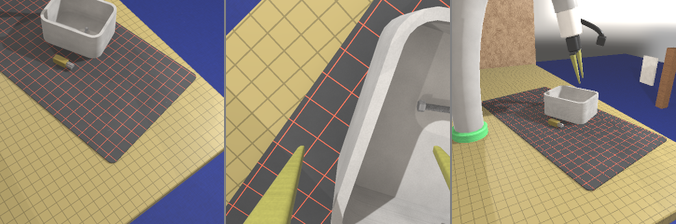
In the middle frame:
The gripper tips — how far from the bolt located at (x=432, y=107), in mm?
99 mm

